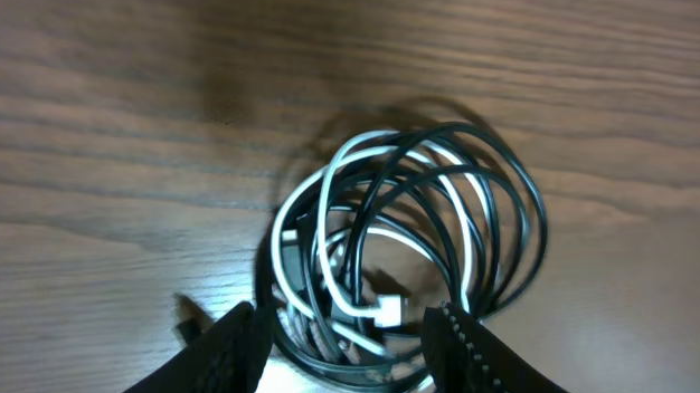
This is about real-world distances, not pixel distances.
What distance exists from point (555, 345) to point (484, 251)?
9.7 centimetres

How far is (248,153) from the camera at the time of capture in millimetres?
157

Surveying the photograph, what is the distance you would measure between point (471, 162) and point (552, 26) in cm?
8.4

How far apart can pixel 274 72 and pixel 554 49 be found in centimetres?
14.5

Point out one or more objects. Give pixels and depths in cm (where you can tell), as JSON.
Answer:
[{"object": "white cable", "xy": [353, 142]}, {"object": "black cable", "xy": [527, 218]}, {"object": "white plug", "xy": [388, 313], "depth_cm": 17.2}]

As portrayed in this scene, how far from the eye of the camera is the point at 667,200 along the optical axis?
231mm

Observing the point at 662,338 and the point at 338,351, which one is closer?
the point at 338,351

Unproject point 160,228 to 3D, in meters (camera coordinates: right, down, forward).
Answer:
(-0.080, 0.013, 0.153)

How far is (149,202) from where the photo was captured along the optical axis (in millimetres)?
150

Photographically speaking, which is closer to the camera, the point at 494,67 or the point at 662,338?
the point at 494,67

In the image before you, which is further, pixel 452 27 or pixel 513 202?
pixel 513 202

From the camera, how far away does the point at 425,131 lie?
0.534ft

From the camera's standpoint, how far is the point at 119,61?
0.14 metres

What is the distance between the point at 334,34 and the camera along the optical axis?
6.17 inches

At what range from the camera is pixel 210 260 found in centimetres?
16.1

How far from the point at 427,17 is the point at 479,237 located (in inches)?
4.33

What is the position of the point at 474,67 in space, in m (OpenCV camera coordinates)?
(0.061, -0.063, 0.177)

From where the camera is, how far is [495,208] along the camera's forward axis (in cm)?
18.6
